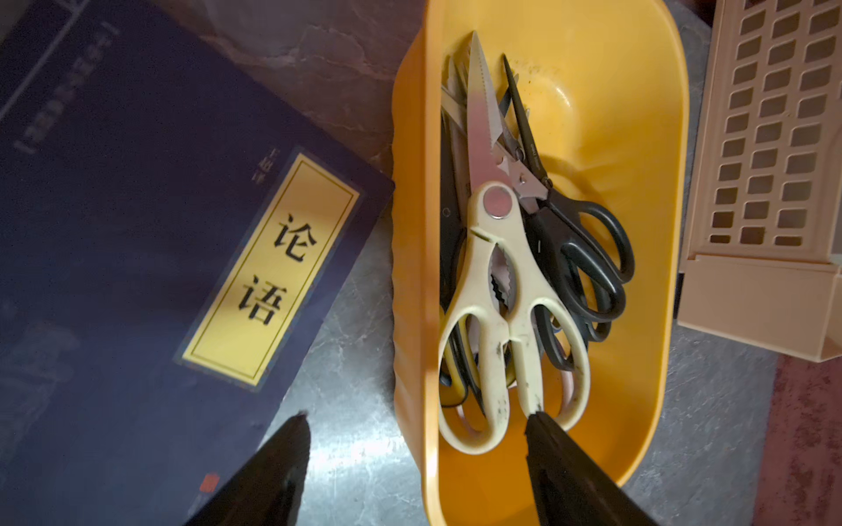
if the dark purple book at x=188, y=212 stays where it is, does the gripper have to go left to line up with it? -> yes
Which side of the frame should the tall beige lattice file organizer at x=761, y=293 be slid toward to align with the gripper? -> left
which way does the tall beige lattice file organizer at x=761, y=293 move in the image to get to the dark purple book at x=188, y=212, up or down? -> up
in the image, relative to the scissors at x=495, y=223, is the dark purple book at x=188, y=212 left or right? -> left
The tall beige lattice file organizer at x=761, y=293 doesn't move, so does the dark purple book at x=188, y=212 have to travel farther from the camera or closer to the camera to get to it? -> farther
